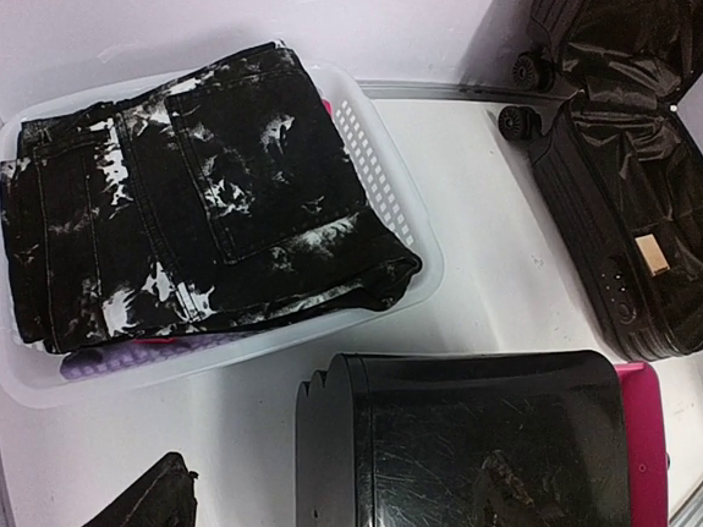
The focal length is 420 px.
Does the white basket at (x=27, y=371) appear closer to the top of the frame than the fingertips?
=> Yes.
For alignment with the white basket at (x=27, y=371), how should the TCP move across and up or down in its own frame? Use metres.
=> The gripper should go 0.211 metres left and 0.074 metres down.
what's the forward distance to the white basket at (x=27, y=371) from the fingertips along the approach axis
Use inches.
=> Approx. 4.3 inches.
